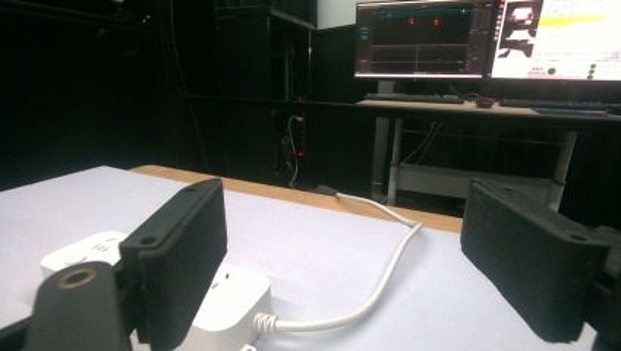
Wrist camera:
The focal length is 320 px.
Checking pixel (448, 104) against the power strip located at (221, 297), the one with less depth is the power strip located at (221, 297).
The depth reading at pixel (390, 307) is 27 centimeters.
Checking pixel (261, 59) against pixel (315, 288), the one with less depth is pixel (315, 288).
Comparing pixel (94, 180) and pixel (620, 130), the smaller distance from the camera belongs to pixel (94, 180).
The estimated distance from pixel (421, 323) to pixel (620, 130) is 106 centimeters.
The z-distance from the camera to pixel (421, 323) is 26 centimeters.
